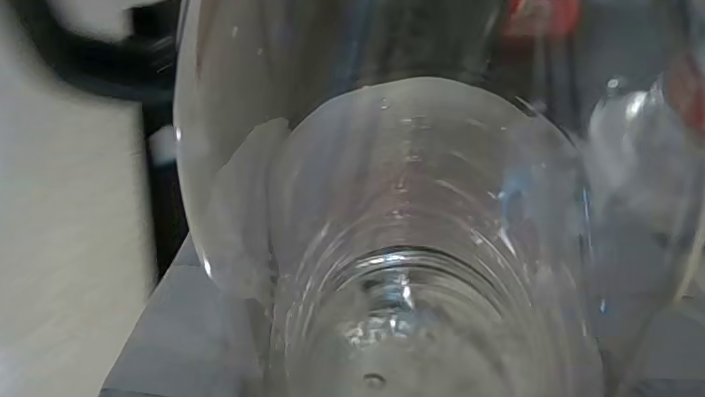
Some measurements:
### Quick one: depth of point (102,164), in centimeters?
37.4 cm

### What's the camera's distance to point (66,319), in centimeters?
32.8 cm

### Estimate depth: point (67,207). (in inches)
14.1 in

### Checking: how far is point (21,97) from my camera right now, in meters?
0.396 m

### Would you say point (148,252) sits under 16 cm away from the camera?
no

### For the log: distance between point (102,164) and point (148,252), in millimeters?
70 mm

